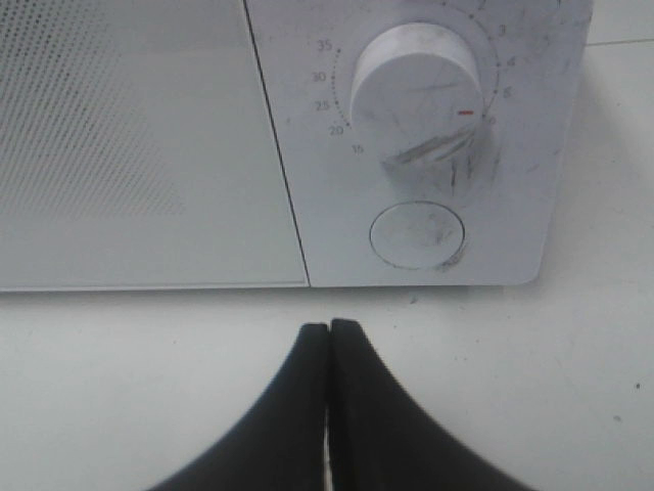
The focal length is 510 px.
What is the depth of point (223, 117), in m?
0.173
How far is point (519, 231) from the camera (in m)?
0.191
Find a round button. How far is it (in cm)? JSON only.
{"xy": [416, 233], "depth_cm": 19.7}
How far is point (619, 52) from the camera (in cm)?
38.8
